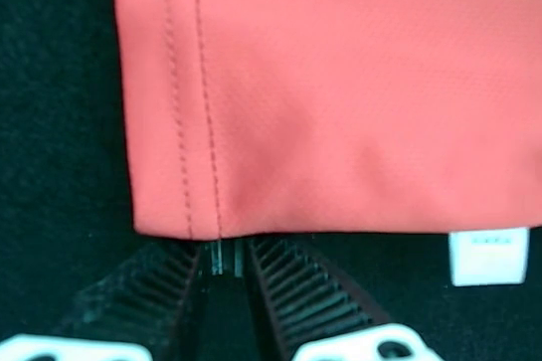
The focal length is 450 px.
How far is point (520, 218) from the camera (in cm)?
11.9
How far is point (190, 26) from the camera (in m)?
0.102
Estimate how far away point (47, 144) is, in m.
0.112
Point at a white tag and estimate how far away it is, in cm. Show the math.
Pixel: (489, 257)
Opposite edges: (450, 259), (527, 255)
Apparent span = √((527 − 450)² + (259 − 255)²) = 77 px
True span ≈ 2.1 cm
Distance from the camera = focal length × true span ÷ apparent span = 450 × 2.1 ÷ 77 = 12.3 cm
